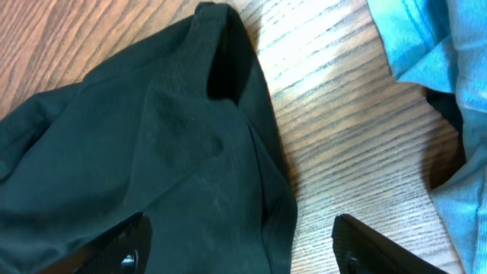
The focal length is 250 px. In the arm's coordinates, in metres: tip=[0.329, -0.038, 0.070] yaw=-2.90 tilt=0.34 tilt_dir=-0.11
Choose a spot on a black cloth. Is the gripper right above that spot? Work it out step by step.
Black cloth: at (149, 140)
Where the gripper would land: (277, 156)
Error right in the image ≈ -0.086 m
Error up in the image ≈ 0.007 m
Image right, in the arm's axes = (cos(yaw), sin(yaw)) = (cos(-2.90), sin(-2.90)) = (-0.971, -0.239)
Image up, in the arm's axes = (-sin(yaw), cos(yaw)) = (0.239, -0.971)
Move = error right × image right + error up × image up = -0.086 × (-0.971, -0.239) + 0.007 × (0.239, -0.971) = (0.085, 0.014) m
New position = tip + move = (0.329, -0.038) + (0.085, 0.014) = (0.414, -0.024) m
Length of the move = √(0.085² + 0.014²) = 0.086 m
Lined up (within 0.02 m)? 0.086 ≥ 0.02, so no
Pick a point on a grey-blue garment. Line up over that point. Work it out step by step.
Grey-blue garment: at (431, 30)
Where the gripper would land: (277, 156)
Error right in the image ≈ 0.069 m
Error up in the image ≈ 0.075 m
Image right, in the arm's axes = (cos(yaw), sin(yaw)) = (cos(-2.90), sin(-2.90)) = (-0.971, -0.239)
Image up, in the arm's axes = (-sin(yaw), cos(yaw)) = (0.239, -0.971)
Move = error right × image right + error up × image up = 0.069 × (-0.971, -0.239) + 0.075 × (0.239, -0.971) = (-0.049, -0.089) m
New position = tip + move = (0.329, -0.038) + (-0.049, -0.089) = (0.280, -0.127) m
Length of the move = √((-0.049)² + (-0.089)²) = 0.102 m
Lined up before moving (within 0.02 m)? 0.102 ≥ 0.02, so no
